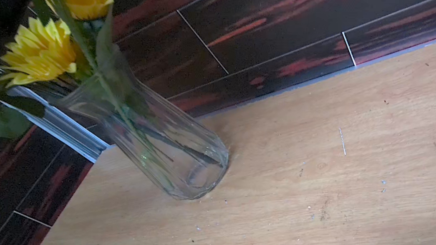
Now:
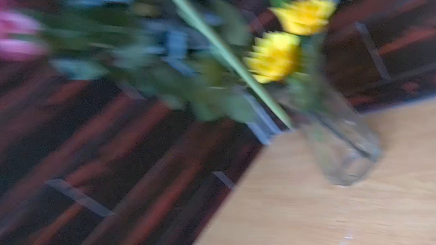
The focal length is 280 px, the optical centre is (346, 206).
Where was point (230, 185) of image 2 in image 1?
[47, 225]
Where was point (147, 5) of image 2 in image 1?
out of view
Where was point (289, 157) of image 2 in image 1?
[124, 176]
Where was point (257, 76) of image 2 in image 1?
[20, 75]
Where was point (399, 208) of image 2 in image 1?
[256, 212]
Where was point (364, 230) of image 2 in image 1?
[223, 244]
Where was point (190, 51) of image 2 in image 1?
out of view
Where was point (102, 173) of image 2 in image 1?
out of view
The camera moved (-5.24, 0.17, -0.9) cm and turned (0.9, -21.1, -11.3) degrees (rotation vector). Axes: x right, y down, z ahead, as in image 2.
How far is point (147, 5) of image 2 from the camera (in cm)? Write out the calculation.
Match in image 1: out of view, so can't triangulate
Estimated depth: about 28.8 cm
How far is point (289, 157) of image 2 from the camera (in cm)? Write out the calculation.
Match in image 1: (124, 176)
Lens distortion: small
Corrected for the turn = (124, 176) rotated by (-0.9, 21.1, 11.3) degrees = (266, 159)
Disparity in x = 266 - 289 = -23 px
Pixels from centre = 266 - 346 = -80 px
Depth = (focal length * move right - pixels from centre * move ahead) / disparity = (280 * (-5.24) - (-80) * (-0.9)) / (-23) = (-1467.2 - 72) / (-23) = -1539.2 / (-23) = 66.9 cm
